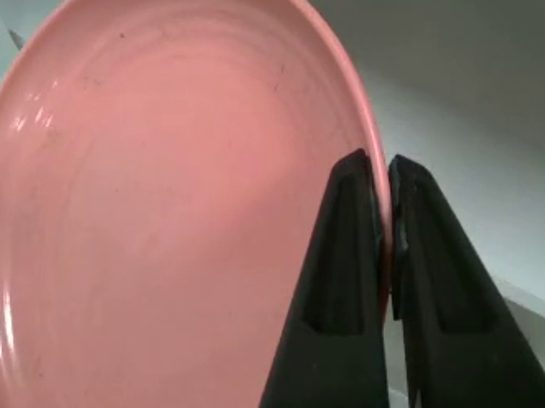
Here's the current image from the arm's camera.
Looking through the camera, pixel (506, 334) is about 7 cm away.
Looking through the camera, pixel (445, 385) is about 7 cm away.
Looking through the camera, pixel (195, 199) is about 17 cm away.
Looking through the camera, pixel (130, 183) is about 18 cm away.
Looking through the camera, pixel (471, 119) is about 26 cm away.
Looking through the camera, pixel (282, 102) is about 15 cm away.
